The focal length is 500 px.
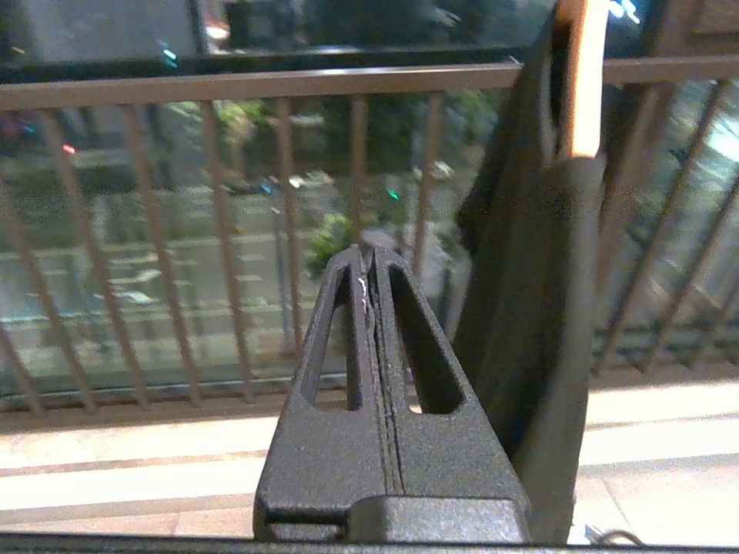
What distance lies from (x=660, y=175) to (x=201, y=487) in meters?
1.245

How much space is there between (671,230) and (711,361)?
47.8 centimetres

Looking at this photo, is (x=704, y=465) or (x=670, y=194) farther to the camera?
(x=704, y=465)

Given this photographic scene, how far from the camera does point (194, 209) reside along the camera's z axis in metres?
0.899

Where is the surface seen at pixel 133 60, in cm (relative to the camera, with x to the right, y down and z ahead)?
(-37.7, -34.6, 76.8)

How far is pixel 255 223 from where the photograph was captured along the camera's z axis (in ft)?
3.068

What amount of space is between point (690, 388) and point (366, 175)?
1.035 metres

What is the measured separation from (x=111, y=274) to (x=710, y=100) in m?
1.133

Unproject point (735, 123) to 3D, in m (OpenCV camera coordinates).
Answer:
(0.642, -0.271, 0.954)

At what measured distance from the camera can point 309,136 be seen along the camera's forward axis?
2.765 ft

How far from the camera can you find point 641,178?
1002 millimetres

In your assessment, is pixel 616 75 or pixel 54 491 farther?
pixel 54 491

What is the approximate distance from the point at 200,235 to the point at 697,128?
0.915 metres

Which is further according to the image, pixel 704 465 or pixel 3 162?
pixel 704 465

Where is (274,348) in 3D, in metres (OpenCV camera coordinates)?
(-0.222, 0.165, 1.141)

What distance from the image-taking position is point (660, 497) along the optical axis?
1.384 meters

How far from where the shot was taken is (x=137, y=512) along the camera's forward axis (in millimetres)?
1262

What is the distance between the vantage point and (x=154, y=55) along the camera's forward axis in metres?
0.770

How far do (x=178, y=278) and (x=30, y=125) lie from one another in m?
0.375

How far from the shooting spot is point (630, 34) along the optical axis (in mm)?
869

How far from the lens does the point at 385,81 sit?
78.4 centimetres
